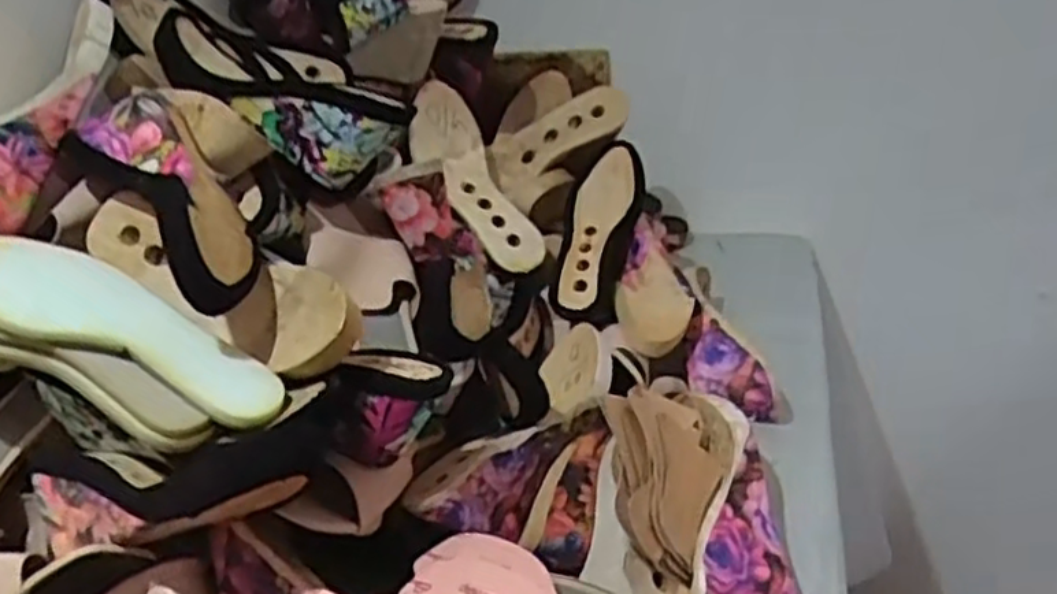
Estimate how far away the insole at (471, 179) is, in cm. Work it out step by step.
Endpoints: (420, 88), (526, 272)
Real size ≈ 23.3 cm
Apparent size = √((526 − 420)² + (272 − 88)²) = 212 px
Focal length ≈ 910 px
Depth = focal length × real size / apparent size = 910 × 23.3 / 212 = 100.0 cm
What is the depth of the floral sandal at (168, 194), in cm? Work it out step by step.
Endpoints: (104, 113), (251, 290)
Real size ≈ 16.4 cm
Apparent size = √((251 − 104)² + (290 − 113)²) = 230 px
Depth = focal length × real size / apparent size = 910 × 16.4 / 230 = 64.9 cm
